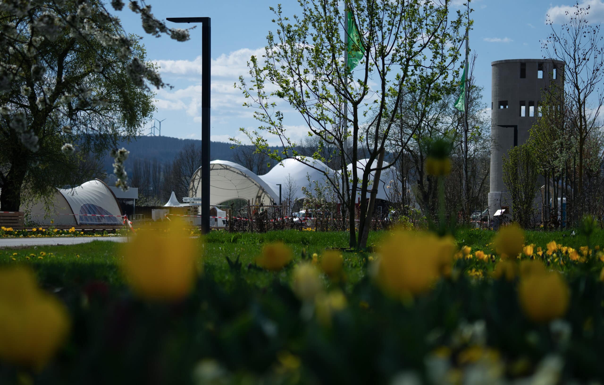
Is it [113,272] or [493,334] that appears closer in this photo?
[493,334]

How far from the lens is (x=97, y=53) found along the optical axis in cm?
2028

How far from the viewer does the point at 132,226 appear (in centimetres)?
1769

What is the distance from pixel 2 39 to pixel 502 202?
1517 inches

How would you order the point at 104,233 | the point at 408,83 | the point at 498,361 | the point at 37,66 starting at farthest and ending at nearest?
the point at 104,233, the point at 408,83, the point at 37,66, the point at 498,361

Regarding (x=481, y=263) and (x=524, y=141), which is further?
(x=524, y=141)

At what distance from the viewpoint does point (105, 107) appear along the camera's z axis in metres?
20.9

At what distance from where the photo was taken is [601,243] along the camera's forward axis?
26.6ft

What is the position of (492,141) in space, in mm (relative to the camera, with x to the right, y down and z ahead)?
(13826, -3733, 38469)

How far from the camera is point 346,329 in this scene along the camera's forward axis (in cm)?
103

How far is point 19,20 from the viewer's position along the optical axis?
52.3 feet

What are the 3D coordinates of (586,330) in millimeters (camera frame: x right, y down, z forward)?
(714, 345, 1329)

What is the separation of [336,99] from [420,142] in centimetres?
674

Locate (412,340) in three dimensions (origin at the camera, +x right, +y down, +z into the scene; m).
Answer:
(0.20, 0.27, 0.97)

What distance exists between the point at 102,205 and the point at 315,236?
84.4ft

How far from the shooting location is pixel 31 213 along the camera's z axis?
3009 centimetres

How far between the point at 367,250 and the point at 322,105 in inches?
117

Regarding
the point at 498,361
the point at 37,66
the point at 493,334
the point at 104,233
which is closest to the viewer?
the point at 498,361

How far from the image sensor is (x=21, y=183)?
20.1m

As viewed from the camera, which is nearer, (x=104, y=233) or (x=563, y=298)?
(x=563, y=298)

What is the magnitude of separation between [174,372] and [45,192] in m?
21.7

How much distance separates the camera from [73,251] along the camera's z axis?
28.8 ft

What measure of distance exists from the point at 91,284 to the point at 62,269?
6.78 ft
